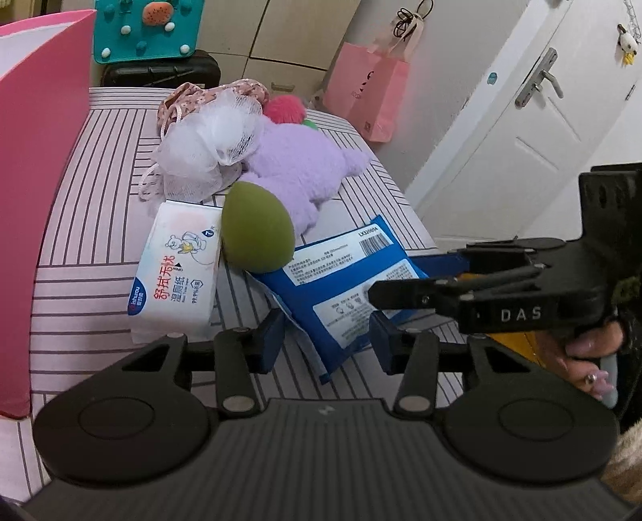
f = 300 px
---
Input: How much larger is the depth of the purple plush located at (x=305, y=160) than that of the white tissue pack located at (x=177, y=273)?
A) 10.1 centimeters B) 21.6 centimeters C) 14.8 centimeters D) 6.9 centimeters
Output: D) 6.9 centimeters
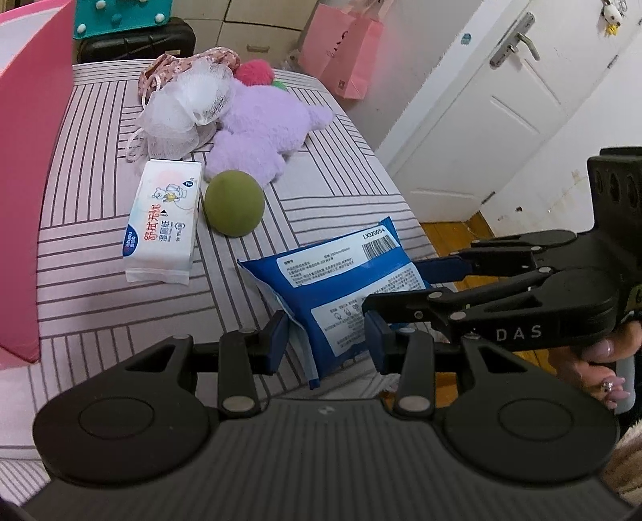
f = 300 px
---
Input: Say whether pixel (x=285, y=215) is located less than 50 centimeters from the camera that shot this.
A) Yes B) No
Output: A) Yes
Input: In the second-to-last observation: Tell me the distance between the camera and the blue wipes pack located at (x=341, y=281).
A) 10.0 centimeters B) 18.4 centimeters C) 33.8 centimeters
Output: B) 18.4 centimeters
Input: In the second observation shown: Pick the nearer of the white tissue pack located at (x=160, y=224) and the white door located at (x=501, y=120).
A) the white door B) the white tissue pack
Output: B) the white tissue pack
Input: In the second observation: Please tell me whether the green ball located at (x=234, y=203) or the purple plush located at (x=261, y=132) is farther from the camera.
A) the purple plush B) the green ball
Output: A) the purple plush
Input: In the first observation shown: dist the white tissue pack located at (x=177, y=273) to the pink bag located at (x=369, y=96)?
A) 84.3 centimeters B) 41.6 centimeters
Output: A) 84.3 centimeters
